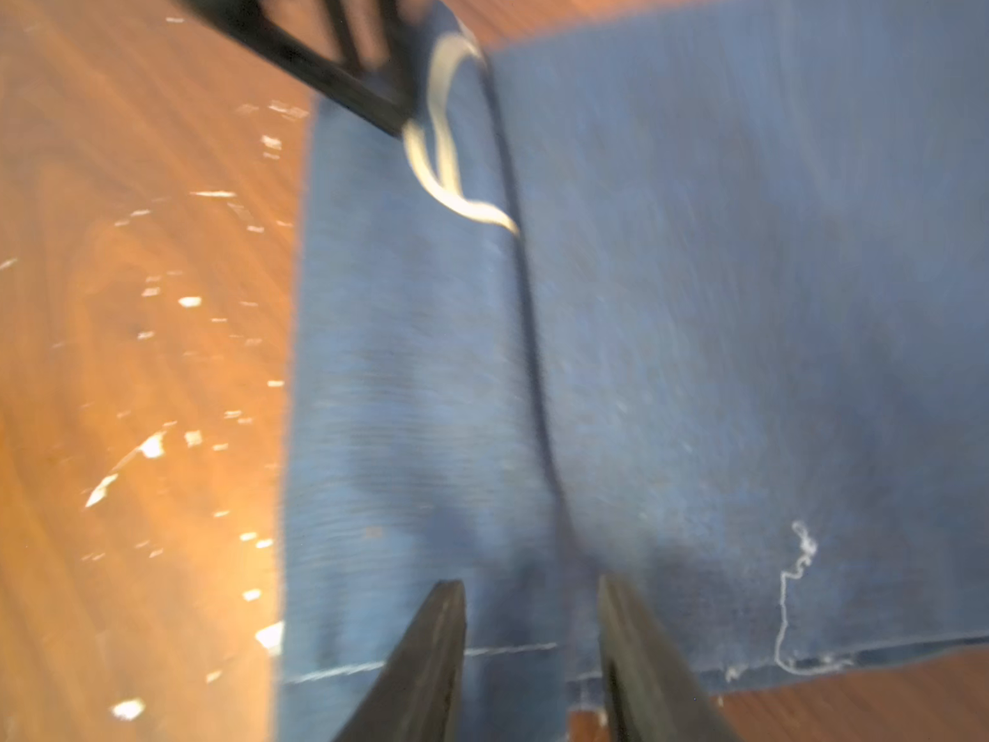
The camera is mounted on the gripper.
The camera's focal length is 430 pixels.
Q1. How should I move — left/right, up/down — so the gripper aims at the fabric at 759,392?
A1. Go 8.0 cm right and 2.0 cm up.

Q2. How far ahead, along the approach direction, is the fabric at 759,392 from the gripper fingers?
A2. 5.3 cm or so.

